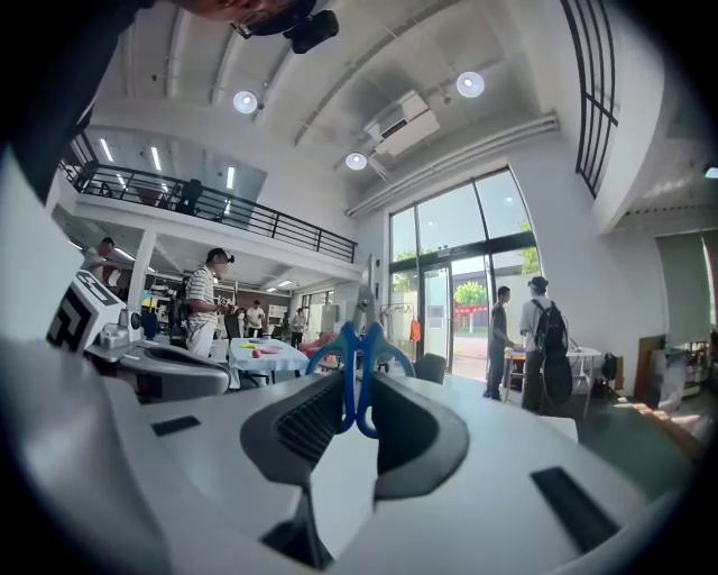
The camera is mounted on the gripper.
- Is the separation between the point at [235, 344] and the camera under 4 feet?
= nope
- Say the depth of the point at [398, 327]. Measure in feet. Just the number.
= 13.2
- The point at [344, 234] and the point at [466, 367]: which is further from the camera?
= point at [344, 234]
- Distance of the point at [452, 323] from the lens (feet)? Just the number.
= 10.7
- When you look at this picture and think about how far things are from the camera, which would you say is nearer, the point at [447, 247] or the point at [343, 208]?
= point at [447, 247]
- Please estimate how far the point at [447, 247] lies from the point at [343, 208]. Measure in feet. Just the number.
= 11.5
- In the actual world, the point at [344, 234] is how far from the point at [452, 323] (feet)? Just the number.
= 13.1
